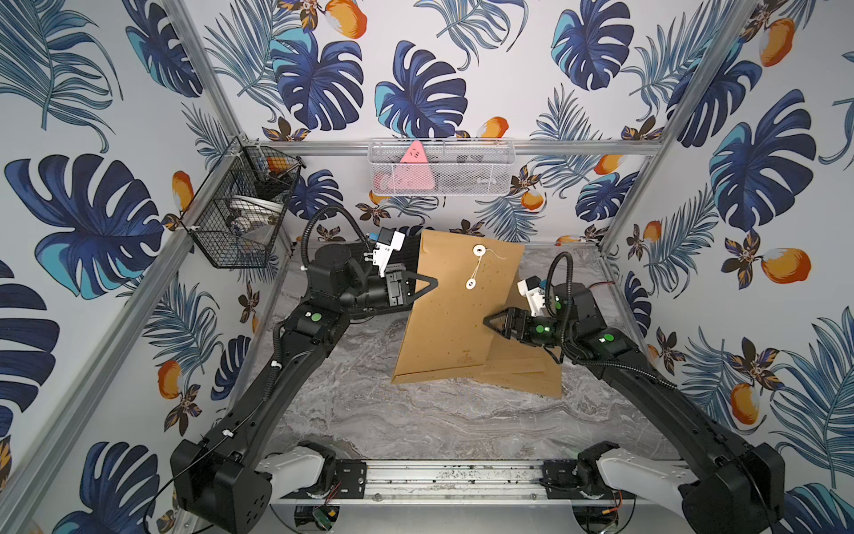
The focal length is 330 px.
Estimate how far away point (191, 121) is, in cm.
77.6
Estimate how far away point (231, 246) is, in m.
0.845
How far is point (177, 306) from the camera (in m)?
0.726
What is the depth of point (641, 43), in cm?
77.0
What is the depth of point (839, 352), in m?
0.533
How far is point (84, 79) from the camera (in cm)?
53.3
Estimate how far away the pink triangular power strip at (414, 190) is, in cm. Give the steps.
Endpoints: (397, 190), (432, 190)
Actual size ≈ 9.6 cm
Size in pixels = 432 - 397 = 35 px
Depth = focal length × actual size / size in pixels = 330 × 9.6 / 35 = 90.5 cm
